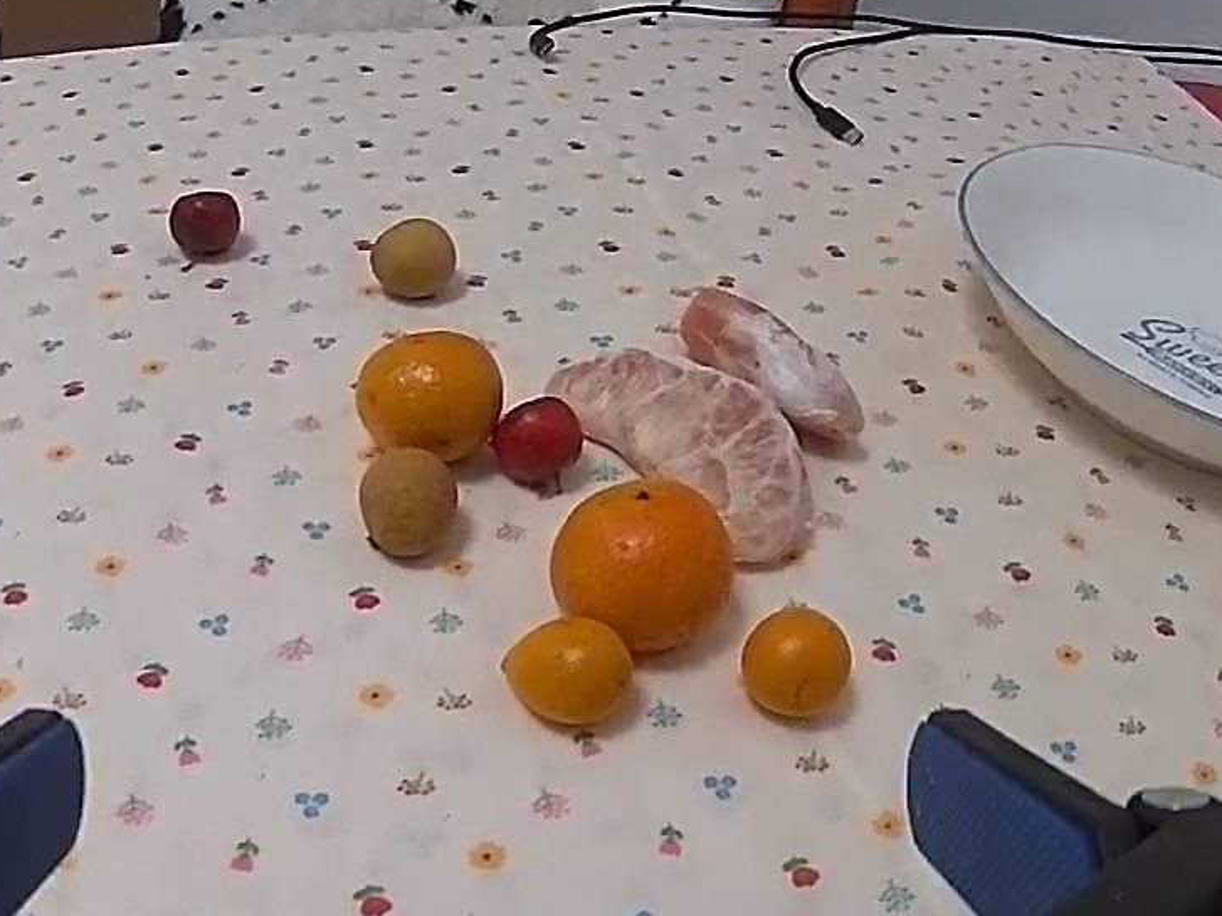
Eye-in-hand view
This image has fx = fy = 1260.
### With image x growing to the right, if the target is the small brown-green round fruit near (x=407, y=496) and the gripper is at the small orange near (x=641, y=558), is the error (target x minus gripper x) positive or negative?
Negative

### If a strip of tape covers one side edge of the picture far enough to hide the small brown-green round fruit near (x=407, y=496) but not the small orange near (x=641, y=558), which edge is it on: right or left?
Left

